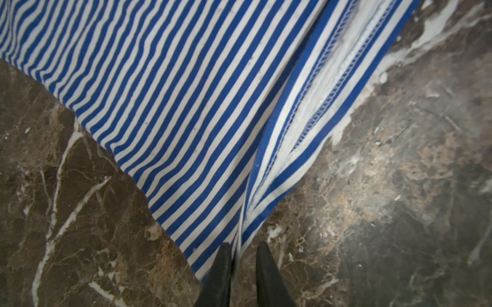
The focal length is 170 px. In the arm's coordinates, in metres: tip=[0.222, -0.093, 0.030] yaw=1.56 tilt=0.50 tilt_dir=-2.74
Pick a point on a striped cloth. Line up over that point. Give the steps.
Striped cloth: at (212, 90)
Where the gripper would land: (247, 241)
Offset right in the image ≈ -0.027 m
Offset up in the image ≈ 0.091 m
Image right, in the arm's axes = (cos(yaw), sin(yaw)) = (cos(1.56), sin(1.56)) = (0.011, 1.000)
Image up, in the arm's axes = (-sin(yaw), cos(yaw)) = (-1.000, 0.011)
Move = offset right × image right + offset up × image up = -0.027 × (0.011, 1.000) + 0.091 × (-1.000, 0.011) = (-0.091, -0.026) m
Target = tip + move = (0.222, -0.093) + (-0.091, -0.026) = (0.131, -0.119) m
Length of the move = √((-0.091)² + (-0.026)²) = 0.095 m
Lined up to begin with (within 0.02 m)? 0.095 ≥ 0.02, so no
